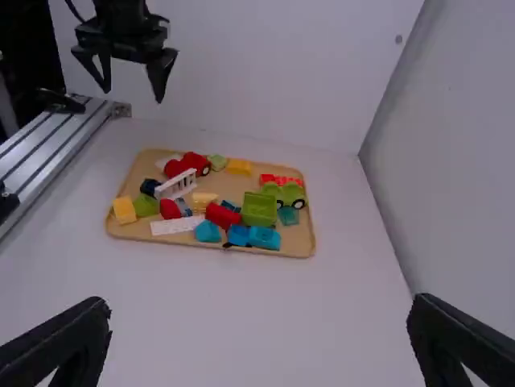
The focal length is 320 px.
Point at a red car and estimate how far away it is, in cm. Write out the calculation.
Location: (191, 160)
Edge pixels: (165, 166), (210, 163)
Apparent size = √((210 − 165)² + (166 − 163)²) = 45 px
True size ≈ 9.5 cm
Depth = focal length × true size / apparent size = 320 × 9.5 / 45 = 67.6 cm
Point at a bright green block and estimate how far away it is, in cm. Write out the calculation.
Location: (146, 205)
Edge pixels: (134, 208), (157, 201)
Apparent size = √((157 − 134)² + (208 − 201)²) = 24 px
True size ≈ 4.2 cm
Depth = focal length × true size / apparent size = 320 × 4.2 / 24 = 56.0 cm
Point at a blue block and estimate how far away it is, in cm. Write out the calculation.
Location: (206, 231)
Edge pixels: (195, 231), (219, 231)
Apparent size = 219 − 195 = 24 px
True size ≈ 4.2 cm
Depth = focal length × true size / apparent size = 320 × 4.2 / 24 = 56.0 cm
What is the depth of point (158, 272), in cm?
49.5
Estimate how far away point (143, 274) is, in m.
0.49
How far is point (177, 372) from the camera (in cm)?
39.4
